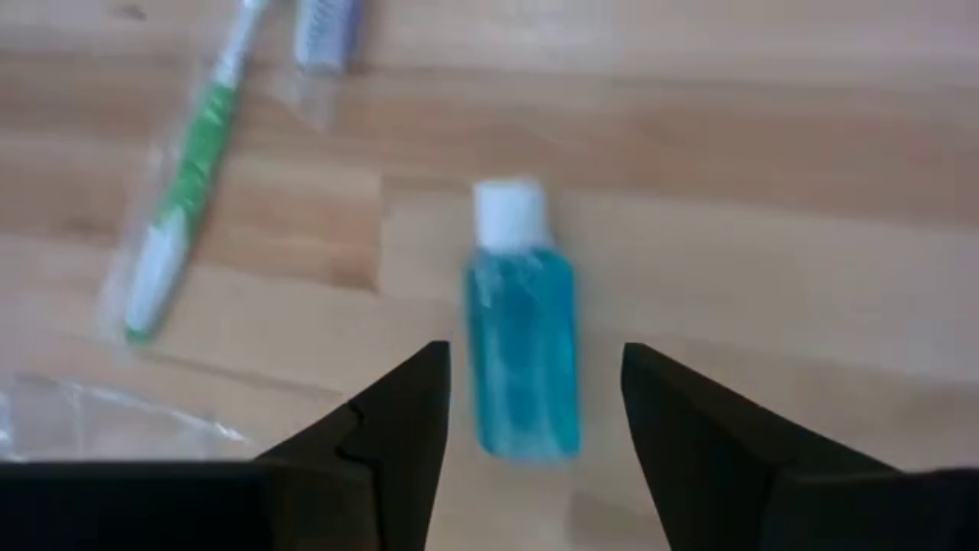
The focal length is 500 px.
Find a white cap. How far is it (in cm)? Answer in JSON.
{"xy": [511, 199], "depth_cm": 14.7}
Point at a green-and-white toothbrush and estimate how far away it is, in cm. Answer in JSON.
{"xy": [175, 224], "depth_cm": 19.4}
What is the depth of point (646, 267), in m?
0.16
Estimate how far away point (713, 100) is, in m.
0.14
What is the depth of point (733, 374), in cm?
15.9
